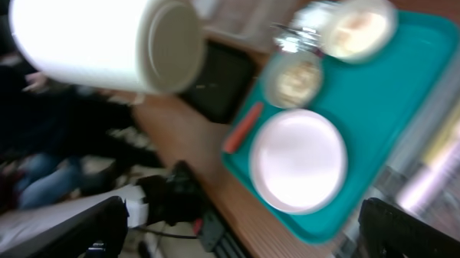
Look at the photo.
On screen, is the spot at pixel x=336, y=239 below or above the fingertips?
below
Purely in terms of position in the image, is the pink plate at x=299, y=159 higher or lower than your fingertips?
higher
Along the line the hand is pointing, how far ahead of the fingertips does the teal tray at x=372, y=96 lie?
319 mm
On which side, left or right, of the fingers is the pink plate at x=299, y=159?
right
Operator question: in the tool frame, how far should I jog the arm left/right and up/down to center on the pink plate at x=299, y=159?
102 mm right / 188 mm down
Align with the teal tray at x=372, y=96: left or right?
right
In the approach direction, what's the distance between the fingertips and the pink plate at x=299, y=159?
316 mm
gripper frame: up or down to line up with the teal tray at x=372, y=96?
down
